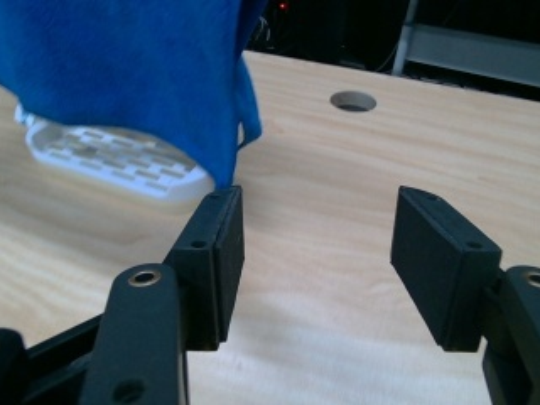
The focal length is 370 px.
Q: how far away is the spot at x=498, y=86 from the camera in this shot
A: 168.0 centimetres
Q: From the camera, how far is the cloth seen at x=117, y=76?
A: 23.1 centimetres
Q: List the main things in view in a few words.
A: Blue cloth, white slotted rack, wooden table, black gripper
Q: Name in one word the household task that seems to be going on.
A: Hanging
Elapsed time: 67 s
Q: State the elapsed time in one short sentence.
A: The elapsed time is 67 seconds.
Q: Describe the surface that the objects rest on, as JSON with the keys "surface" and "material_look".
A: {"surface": "tabletop", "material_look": "light wood grain"}
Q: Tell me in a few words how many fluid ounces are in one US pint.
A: 16 fluid ounces
Q: In the actual world, the cloth seen at x=117, y=76 is how far from the spot at x=27, y=282?
A: 13.4 centimetres
